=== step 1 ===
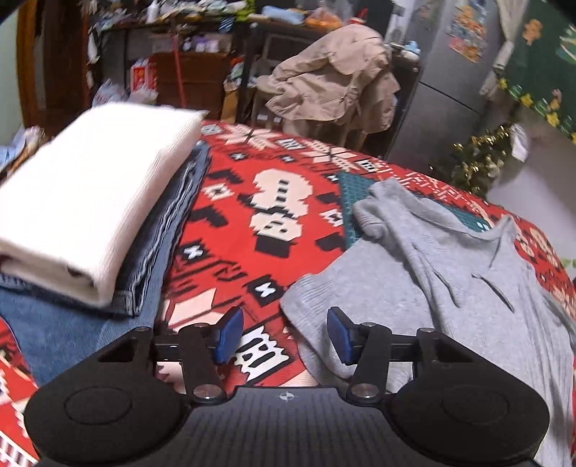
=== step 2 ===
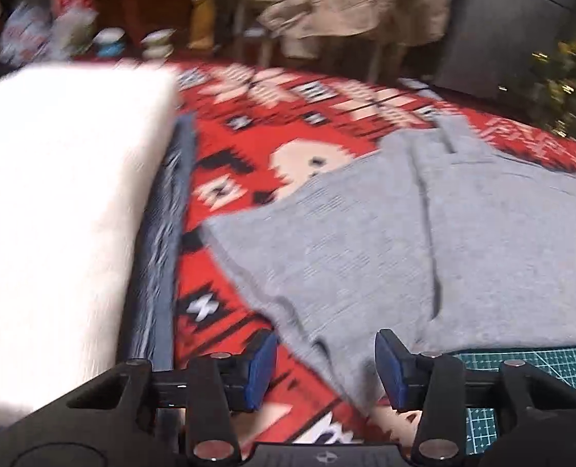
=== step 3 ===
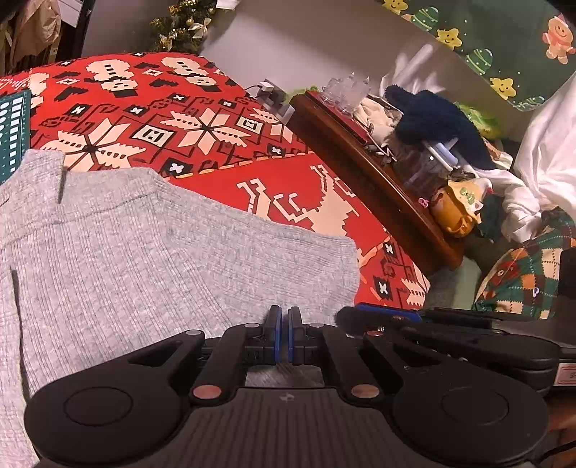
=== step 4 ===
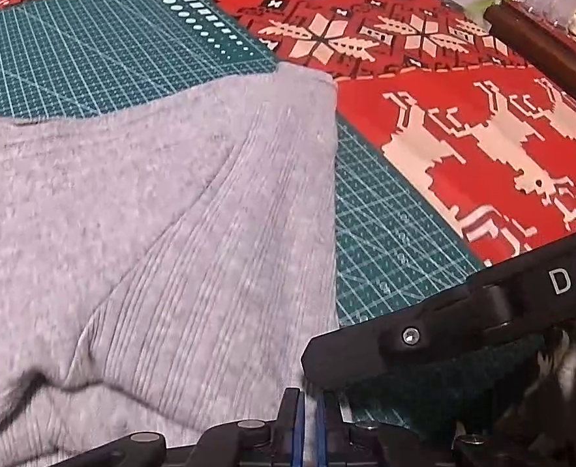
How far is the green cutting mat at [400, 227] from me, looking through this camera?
9.7 inches

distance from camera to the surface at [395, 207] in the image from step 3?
19.0 inches

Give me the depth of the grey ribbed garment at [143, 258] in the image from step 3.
5.4 inches

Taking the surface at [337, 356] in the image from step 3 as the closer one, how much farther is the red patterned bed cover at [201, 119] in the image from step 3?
7.1 inches

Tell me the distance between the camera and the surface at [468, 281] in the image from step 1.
9.7 inches

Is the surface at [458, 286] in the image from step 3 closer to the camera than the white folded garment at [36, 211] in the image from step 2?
no

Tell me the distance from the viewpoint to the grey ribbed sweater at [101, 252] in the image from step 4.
6.7 inches

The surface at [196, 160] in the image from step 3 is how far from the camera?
8.6 inches

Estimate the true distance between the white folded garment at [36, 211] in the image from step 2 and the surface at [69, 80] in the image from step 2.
4.0 inches

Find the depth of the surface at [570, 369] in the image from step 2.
7.3 inches

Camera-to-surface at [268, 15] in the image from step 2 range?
31.4 inches

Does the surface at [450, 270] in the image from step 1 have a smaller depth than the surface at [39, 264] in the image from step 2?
no

